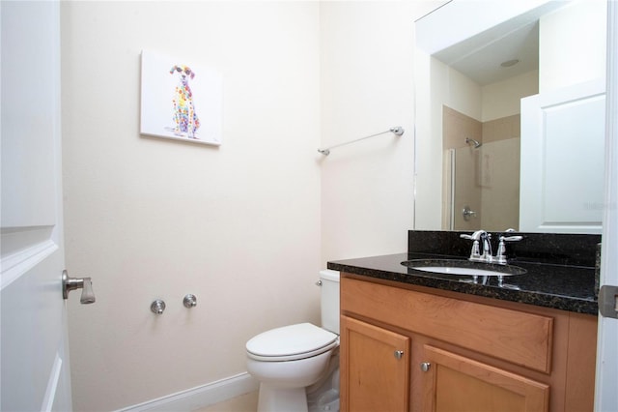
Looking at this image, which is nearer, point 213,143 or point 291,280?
point 213,143

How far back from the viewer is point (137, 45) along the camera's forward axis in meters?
1.44

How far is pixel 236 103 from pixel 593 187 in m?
1.67

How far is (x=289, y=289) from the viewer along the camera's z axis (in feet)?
6.32

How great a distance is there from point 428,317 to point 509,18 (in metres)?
1.21

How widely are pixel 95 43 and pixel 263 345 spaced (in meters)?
1.59

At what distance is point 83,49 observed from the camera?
1.32 m

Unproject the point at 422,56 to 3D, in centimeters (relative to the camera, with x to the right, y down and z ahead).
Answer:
(57, -75, 148)

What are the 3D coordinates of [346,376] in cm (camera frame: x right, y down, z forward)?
(14, 64, 111)

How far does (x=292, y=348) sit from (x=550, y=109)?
1413mm

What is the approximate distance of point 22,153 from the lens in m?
0.31

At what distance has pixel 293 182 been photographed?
1.96 m

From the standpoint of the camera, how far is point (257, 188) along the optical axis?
5.93 ft

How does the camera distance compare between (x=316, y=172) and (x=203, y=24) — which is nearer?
(x=203, y=24)

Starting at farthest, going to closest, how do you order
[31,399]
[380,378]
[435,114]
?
[435,114]
[380,378]
[31,399]

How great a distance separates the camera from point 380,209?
1656mm

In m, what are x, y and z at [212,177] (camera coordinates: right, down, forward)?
(-0.54, -0.16, 1.65)

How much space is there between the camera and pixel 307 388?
163 cm

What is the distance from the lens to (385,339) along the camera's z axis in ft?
3.11

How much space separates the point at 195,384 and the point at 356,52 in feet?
6.94

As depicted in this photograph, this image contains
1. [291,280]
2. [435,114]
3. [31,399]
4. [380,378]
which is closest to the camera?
[31,399]

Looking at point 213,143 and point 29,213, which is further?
point 213,143

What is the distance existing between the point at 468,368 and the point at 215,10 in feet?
6.57
